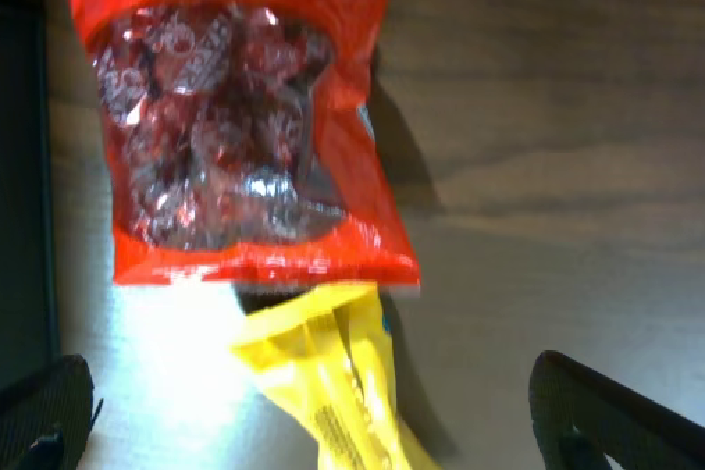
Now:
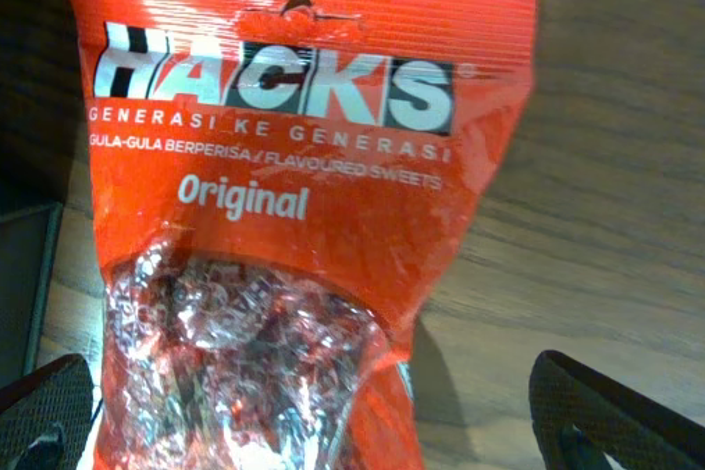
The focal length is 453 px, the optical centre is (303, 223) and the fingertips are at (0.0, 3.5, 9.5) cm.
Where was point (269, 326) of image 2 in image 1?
[234, 61]
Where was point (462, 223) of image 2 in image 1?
out of view
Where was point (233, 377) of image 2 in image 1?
[214, 124]
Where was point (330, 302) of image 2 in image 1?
[282, 25]
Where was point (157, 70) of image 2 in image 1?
out of view
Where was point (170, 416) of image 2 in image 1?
[166, 169]
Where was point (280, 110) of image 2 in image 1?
out of view
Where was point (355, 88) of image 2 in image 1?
out of view
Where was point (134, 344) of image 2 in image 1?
[125, 111]
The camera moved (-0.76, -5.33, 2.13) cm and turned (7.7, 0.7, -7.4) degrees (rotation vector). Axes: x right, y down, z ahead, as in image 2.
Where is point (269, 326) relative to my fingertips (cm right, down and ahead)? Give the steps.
In image 1: (234, 61)
Lens distortion: small
With the camera's turn undone = (234, 61) rotated by (-7.7, -0.7, 7.4) degrees = (248, 119)
Shift in y = 119 - 326 = -207 px
Pixels from centre = 119 - 223 = -104 px
Depth = (focal length * move down - pixels from centre * move ahead) / shift = (453 * (-5.33) - (-104) * 2.13) / (-207) = (-2414.49 - (-221.52)) / (-207) = -2192.97 / (-207) = 10.6 cm
Right of the camera = (x - centre x) * depth / focal length = (269 - 303) * 10.6 / 453 = -0.8 cm
Down from the camera = (y - centre y) * depth / focal length = (326 - 223) * 10.6 / 453 = 2.4 cm
Offset = (right, down, depth) - fingertips = (-0.8, 2.4, 10.6) - (0.0, 3.5, 9.5) = (-0.8, -1.1, 1.1) cm
If I closed now, would that point be between the fingertips? maybe
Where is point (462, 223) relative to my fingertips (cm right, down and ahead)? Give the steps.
In image 1: out of view, so can't triangulate
Depth ~ 11.3 cm
Right of the camera = (x - centre x) * depth / focal length = (462 - 303) * 11.3 / 453 = 4.0 cm
Down from the camera = (y - centre y) * depth / focal length = (223 - 223) * 11.3 / 453 = 0.0 cm
Offset = (right, down, depth) - fingertips = (4.0, 0.0, 11.3) - (0.0, 3.5, 9.5) = (4.0, -3.5, 1.8) cm
If I closed now, would that point be between the fingertips? no
